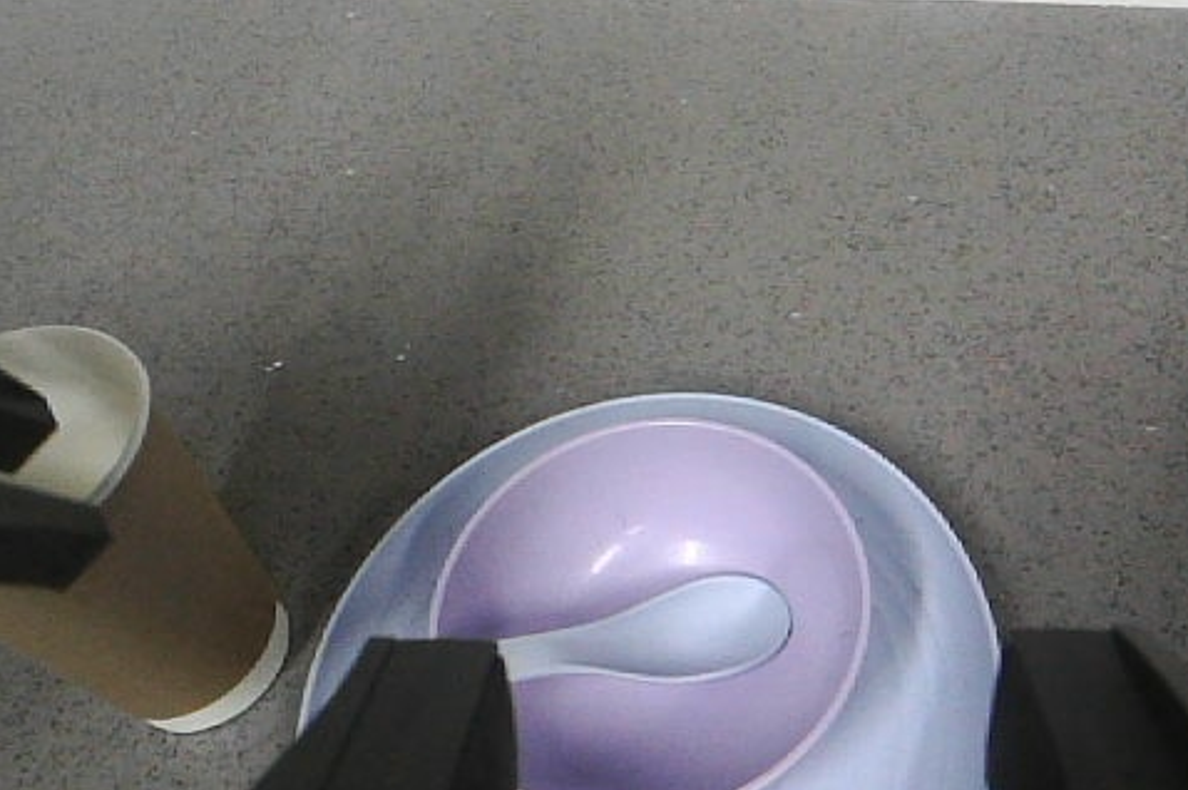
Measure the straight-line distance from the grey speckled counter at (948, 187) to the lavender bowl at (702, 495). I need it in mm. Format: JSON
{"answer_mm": 201}
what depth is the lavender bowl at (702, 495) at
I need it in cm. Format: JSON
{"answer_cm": 41.9}
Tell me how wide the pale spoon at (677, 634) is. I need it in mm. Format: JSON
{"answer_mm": 26}
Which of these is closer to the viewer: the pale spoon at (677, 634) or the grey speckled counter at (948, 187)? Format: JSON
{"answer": "pale spoon"}
